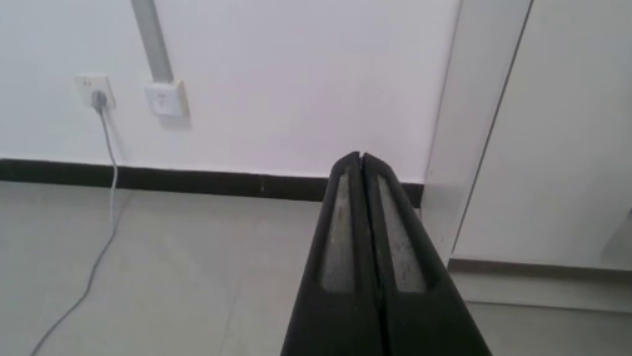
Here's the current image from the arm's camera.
What depth does the camera see the point at 560,331 at, in mm? No need to be exact. Answer in JSON.
Answer:
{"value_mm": 814}
Distance from camera to the point at 230,146: does it exceed 400 mm? Answer in JSON.
Answer:
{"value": true}
Figure out whether the point at 174,324 or the point at 512,23 is nearer the camera. Answer in JSON.
Answer:
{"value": "point at 512,23"}
Does the gap between the lens and the point at 571,110 exceed 260 mm? Answer in JSON.
Answer:
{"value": true}
